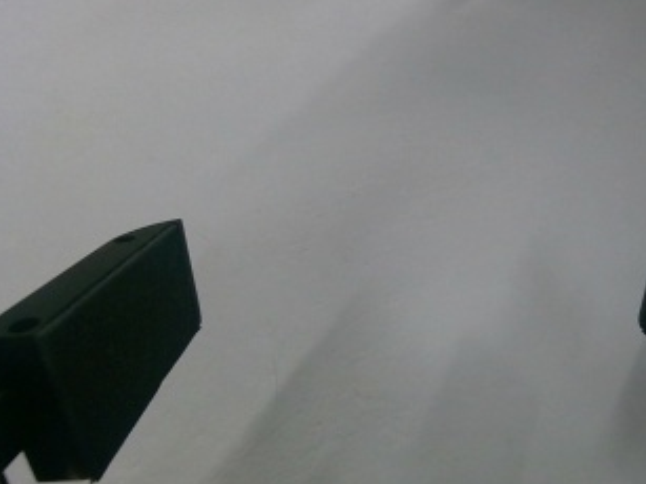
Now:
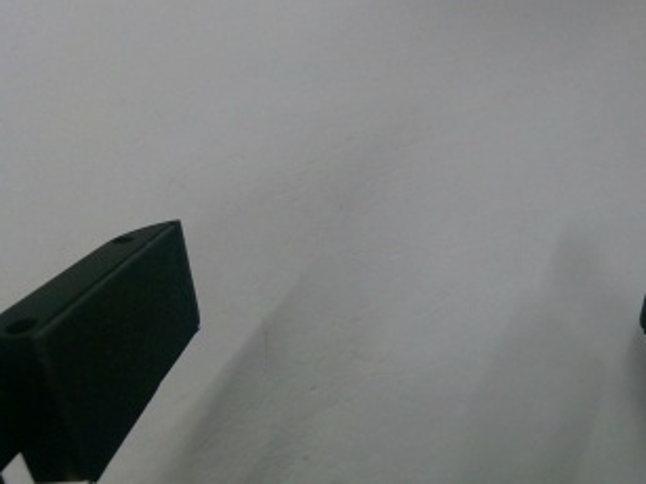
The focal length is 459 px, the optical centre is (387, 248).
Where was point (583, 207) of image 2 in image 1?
[563, 258]
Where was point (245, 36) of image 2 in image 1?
[261, 101]
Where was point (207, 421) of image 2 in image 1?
[222, 453]
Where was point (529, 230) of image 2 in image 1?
[514, 279]
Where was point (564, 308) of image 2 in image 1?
[545, 351]
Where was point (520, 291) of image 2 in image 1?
[506, 335]
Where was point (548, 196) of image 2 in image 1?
[531, 248]
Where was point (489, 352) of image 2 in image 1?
[477, 391]
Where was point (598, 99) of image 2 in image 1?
[577, 159]
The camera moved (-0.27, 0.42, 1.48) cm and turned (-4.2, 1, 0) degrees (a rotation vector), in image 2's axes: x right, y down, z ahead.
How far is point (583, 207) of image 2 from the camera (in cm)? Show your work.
In image 1: (563, 258)
Lens distortion: small
Corrected for the turn = (563, 258) rotated by (4.2, -1, 0) degrees = (554, 224)
Disparity in x = 554 - 583 = -29 px
Pixels from centre = 554 - 387 = 167 px
Depth = (focal length * move right - pixels from centre * move ahead) / disparity = (459 * (-0.27) - 167 * 1.48) / (-29) = (-123.93 - 247.16) / (-29) = -371.09 / (-29) = 12.8 cm
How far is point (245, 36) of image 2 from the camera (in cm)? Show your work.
In image 1: (261, 101)
Lens distortion: small
Corrected for the turn = (261, 101) rotated by (4.2, -1, 0) degrees = (249, 62)
Disparity in y = 62 - 36 = 26 px
Pixels from centre = 62 - 248 = -186 px
Depth = (focal length * move down - pixels from centre * move ahead) / disparity = (459 * 0.42 - (-186) * 1.48) / 26 = (192.78 - (-275.28)) / 26 = 468.06 / 26 = 18.0 cm
